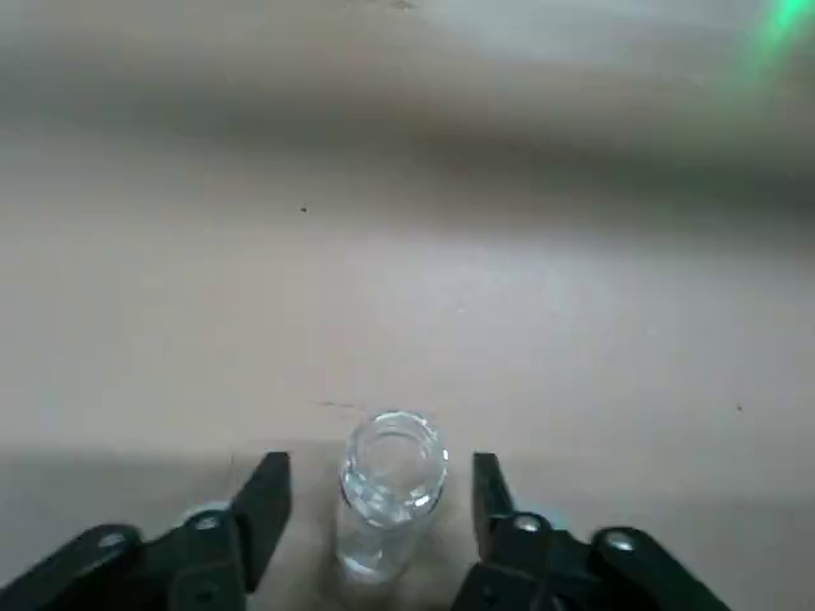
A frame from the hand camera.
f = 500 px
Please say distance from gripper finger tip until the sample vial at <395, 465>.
Approx. 0.009 meters.
